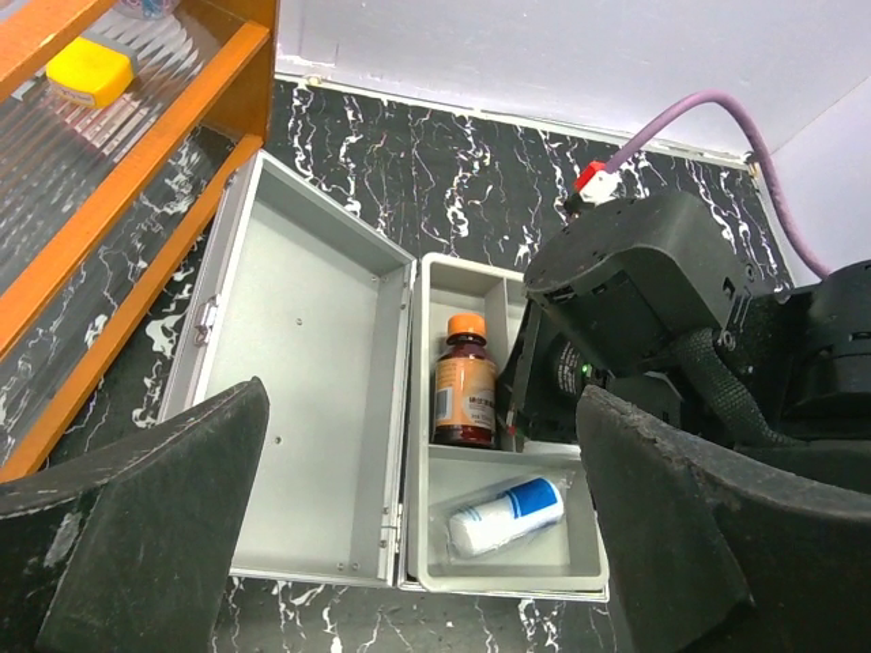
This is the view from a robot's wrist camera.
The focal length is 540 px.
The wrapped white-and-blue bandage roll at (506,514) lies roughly 24 cm from the fingertips.
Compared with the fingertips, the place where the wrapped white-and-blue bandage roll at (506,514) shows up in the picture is lower.
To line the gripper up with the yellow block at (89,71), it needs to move 23 cm to the left.
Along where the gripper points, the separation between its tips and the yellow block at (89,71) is 28 cm.
